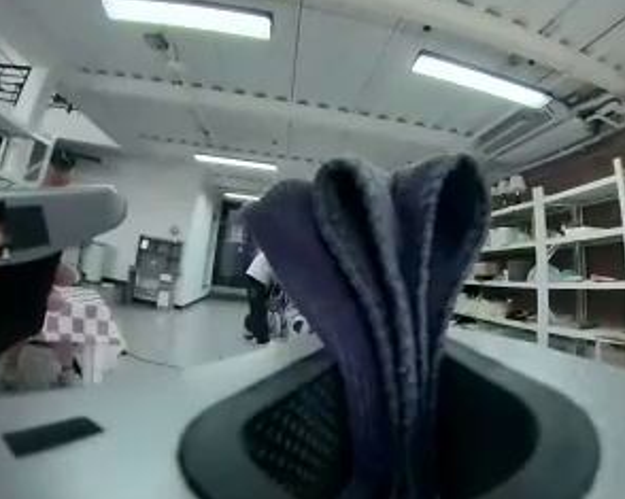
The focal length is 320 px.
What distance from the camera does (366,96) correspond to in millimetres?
3070

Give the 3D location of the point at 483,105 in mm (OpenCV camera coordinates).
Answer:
(1787, -1493, 2806)

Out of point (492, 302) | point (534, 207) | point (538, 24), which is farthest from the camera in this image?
point (492, 302)

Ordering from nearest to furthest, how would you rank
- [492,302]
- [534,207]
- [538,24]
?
[538,24]
[534,207]
[492,302]

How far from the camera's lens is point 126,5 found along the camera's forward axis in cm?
162.4

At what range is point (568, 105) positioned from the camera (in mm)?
2308

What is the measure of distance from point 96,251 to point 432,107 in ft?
20.476

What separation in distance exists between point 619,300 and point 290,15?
3.958 m

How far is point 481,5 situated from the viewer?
59.72 inches

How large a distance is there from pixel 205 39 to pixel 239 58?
369mm

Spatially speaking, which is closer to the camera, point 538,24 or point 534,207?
point 538,24

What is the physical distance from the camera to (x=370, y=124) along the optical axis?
11.610 feet

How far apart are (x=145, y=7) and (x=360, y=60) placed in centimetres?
174.9

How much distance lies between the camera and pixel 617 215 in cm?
226.5

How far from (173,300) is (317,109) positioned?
449.3cm

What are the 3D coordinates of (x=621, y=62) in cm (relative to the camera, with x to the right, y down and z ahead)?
(258.9, -147.4, 158.0)

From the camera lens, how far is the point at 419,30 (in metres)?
1.934

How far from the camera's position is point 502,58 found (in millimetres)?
2002

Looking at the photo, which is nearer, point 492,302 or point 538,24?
point 538,24

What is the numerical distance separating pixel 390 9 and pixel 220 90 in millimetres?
2365

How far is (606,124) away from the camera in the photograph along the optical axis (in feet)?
7.020

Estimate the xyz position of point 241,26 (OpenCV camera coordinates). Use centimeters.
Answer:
(-52.0, -136.4, 173.7)
